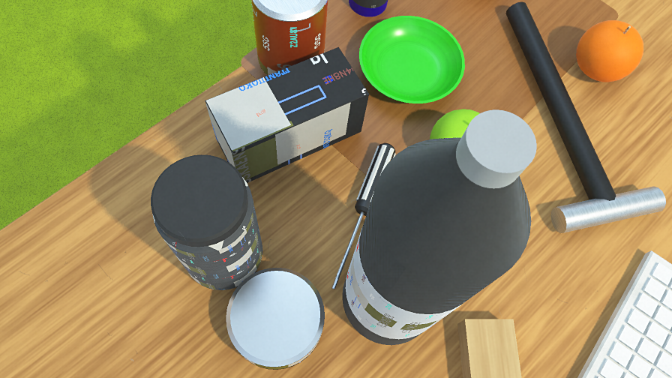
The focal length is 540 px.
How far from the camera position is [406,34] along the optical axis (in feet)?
2.048

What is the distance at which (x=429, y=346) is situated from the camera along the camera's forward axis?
49.6 centimetres

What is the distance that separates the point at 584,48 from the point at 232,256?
447 millimetres

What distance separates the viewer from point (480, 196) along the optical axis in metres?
0.242

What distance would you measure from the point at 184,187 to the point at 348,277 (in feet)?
0.499

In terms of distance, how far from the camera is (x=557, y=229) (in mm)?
544

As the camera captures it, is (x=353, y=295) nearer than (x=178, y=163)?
No

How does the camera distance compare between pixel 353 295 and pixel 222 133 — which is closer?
pixel 353 295

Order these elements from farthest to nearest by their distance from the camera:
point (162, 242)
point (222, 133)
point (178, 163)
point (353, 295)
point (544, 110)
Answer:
point (544, 110) > point (162, 242) > point (222, 133) > point (353, 295) > point (178, 163)

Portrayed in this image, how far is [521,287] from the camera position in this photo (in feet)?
1.717

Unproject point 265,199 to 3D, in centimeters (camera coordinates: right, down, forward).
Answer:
(-7.0, 1.1, 54.3)

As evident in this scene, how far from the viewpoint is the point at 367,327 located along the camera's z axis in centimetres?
45.3

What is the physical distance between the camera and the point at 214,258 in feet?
1.330

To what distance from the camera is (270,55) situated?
0.556m

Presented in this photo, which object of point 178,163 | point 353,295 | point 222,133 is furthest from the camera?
point 222,133

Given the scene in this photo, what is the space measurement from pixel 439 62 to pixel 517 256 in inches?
14.81

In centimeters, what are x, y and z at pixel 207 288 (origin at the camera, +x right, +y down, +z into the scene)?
(-12.0, 9.3, 50.4)

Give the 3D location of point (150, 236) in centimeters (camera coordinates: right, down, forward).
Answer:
(-17.9, 4.6, 52.0)

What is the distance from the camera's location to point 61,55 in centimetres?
152.3

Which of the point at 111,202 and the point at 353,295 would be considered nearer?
the point at 353,295

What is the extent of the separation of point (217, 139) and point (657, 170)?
1.542 feet

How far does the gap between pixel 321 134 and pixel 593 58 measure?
31.2cm

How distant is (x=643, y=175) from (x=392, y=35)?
0.314 meters
